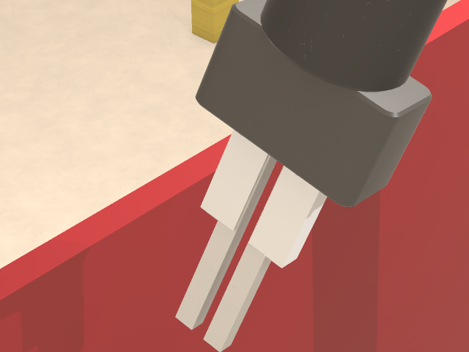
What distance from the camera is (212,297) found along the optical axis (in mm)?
712

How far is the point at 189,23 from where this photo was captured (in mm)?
3359

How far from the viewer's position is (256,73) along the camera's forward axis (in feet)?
2.050

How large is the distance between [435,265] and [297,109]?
44.5 cm

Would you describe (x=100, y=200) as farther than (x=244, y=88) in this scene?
Yes

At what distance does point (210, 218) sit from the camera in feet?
2.598

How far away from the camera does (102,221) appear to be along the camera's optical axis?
2.422ft

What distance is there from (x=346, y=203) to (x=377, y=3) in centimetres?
9.9

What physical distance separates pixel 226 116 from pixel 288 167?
0.039 meters

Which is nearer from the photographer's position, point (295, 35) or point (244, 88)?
point (295, 35)

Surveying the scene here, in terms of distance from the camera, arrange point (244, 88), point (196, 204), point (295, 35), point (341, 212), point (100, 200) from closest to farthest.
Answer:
point (295, 35), point (244, 88), point (196, 204), point (341, 212), point (100, 200)

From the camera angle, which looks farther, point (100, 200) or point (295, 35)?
point (100, 200)

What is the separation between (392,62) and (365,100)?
0.067 ft

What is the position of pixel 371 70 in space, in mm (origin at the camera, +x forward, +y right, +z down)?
(590, 59, -46)

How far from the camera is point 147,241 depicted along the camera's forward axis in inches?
29.76

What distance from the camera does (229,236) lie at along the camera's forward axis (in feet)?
2.243

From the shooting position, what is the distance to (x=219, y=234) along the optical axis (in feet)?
2.254

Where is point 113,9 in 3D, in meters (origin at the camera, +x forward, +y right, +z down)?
(3.426, -0.304, -0.420)

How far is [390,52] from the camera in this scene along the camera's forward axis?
0.587 metres

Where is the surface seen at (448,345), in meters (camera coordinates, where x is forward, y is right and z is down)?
(1.109, 0.174, 0.138)

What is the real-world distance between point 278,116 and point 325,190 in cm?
4.0

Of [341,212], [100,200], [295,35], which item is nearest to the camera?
[295,35]

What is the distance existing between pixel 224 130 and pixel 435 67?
2053 mm
